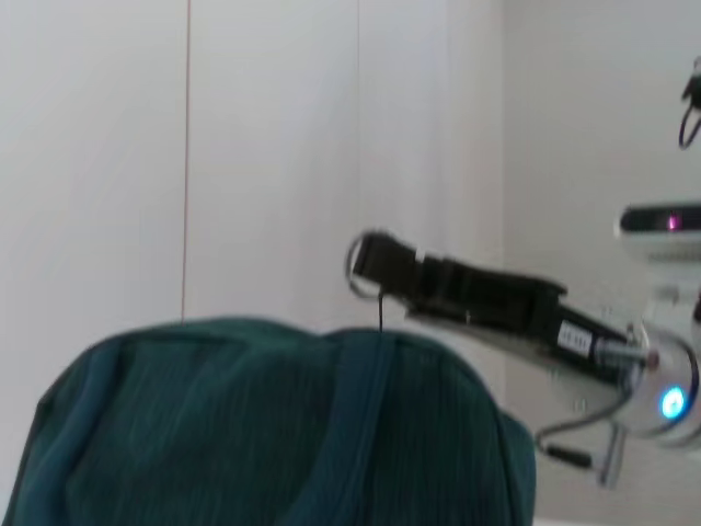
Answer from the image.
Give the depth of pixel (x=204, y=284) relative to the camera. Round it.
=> 67 centimetres
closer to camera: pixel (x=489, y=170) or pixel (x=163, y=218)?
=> pixel (x=163, y=218)
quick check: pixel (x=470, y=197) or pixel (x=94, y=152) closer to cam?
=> pixel (x=94, y=152)
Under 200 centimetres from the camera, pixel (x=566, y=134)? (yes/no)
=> yes
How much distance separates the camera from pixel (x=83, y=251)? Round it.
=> 55 centimetres
